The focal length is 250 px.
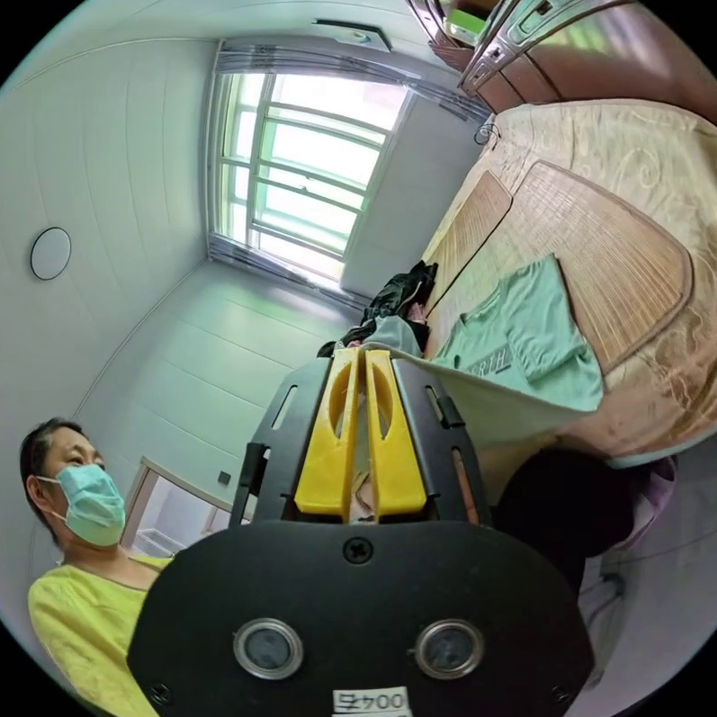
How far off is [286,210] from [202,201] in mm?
1181

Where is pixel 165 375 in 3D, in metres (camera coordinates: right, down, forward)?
(-2.151, 0.181, 2.306)

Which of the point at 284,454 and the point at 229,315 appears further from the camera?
the point at 229,315

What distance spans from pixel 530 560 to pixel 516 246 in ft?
2.716

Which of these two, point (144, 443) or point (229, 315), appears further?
point (229, 315)

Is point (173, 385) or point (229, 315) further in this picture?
point (229, 315)

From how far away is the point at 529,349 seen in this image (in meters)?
0.445

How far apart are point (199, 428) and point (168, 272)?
207.5 cm

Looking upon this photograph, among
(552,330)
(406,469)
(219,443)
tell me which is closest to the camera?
(406,469)

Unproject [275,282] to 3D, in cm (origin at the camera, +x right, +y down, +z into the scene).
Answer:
(-115.9, -107.3, 332.4)

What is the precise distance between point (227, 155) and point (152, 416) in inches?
122.27

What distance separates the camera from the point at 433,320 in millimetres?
1138

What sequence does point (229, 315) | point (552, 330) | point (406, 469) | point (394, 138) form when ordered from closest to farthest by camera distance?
point (406, 469) < point (552, 330) < point (394, 138) < point (229, 315)

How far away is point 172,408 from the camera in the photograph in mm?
2177

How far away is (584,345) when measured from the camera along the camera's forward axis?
0.970ft

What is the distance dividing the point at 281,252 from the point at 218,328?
4.432 ft

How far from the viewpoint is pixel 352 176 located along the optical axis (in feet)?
7.478

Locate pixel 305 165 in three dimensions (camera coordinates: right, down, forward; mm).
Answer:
(-590, -2129, 2266)

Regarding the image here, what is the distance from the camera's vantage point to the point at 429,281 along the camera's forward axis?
1360 mm

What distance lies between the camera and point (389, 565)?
0.136 ft

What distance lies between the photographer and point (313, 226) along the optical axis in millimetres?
2848

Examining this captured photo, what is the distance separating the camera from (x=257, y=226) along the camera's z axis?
2880 mm

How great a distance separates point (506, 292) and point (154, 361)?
3256mm
